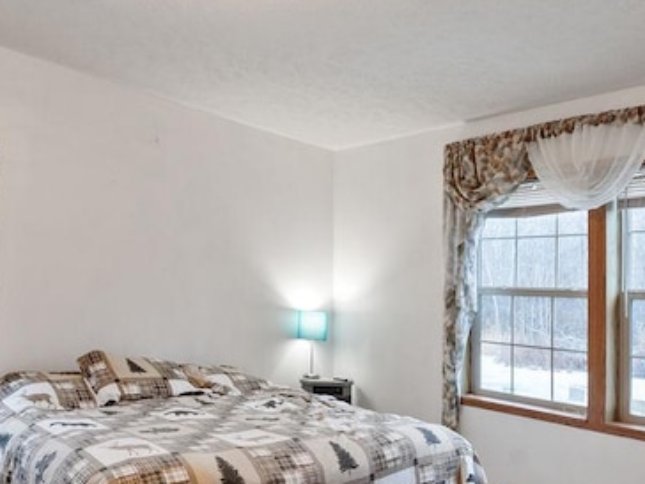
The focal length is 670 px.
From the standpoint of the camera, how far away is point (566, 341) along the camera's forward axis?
13.2ft

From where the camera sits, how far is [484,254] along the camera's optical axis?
177 inches

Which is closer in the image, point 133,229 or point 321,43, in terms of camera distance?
point 321,43

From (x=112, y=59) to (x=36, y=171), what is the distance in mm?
850

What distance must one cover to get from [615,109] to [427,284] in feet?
5.31

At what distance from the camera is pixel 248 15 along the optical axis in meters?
3.34

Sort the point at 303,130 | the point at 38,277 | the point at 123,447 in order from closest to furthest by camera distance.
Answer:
the point at 123,447 → the point at 38,277 → the point at 303,130

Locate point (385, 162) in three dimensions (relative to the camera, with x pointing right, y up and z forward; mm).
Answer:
(460, 589, 5111)

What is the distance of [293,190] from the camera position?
17.7ft

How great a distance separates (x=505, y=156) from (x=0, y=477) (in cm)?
326

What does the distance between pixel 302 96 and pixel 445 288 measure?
1.56 metres

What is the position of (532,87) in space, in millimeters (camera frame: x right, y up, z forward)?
(1147, 843, 3855)

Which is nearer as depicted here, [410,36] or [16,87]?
[410,36]

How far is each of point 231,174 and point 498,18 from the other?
98.5 inches

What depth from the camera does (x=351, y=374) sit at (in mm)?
5288

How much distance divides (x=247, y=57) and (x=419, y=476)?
2432 mm

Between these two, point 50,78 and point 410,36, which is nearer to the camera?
point 410,36

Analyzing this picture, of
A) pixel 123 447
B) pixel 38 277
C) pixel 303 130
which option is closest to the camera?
pixel 123 447

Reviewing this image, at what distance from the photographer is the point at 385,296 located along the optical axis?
198 inches

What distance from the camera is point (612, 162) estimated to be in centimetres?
367

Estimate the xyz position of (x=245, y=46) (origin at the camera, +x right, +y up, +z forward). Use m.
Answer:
(-0.43, 1.06, 3.74)

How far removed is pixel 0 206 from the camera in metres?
4.03

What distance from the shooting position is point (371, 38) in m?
3.45
